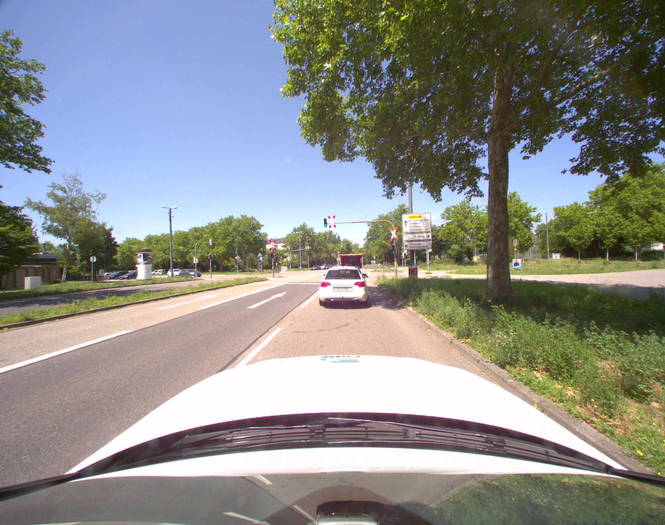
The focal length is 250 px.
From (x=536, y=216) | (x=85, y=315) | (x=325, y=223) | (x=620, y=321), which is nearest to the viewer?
(x=620, y=321)

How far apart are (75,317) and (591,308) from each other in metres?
14.3

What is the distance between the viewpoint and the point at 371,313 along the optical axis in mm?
7545

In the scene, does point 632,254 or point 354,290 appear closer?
point 354,290

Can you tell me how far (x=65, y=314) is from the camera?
772cm

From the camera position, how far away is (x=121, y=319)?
24.1 feet

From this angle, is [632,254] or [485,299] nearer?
[485,299]

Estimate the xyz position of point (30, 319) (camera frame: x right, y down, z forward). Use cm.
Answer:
(-858, 161, 697)

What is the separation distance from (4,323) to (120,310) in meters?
2.65

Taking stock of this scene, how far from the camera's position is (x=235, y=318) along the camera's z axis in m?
7.14

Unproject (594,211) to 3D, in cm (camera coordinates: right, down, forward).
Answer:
(5046, -952, 4878)

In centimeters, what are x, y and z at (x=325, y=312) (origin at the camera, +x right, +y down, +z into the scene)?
(-39, 162, 798)

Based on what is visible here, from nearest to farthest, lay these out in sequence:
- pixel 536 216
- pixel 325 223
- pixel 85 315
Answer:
pixel 85 315 → pixel 325 223 → pixel 536 216

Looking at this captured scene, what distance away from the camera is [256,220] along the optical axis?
236ft

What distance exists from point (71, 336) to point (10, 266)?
27022mm

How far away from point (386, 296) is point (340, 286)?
3.93 m

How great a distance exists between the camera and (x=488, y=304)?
6950 mm

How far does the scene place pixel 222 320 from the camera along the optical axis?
6.85 metres

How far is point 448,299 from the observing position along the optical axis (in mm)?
6311

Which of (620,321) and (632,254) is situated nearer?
(620,321)

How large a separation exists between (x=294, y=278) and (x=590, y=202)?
6054 centimetres

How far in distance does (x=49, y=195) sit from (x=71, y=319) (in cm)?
3458

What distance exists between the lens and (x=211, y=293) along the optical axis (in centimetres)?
1412
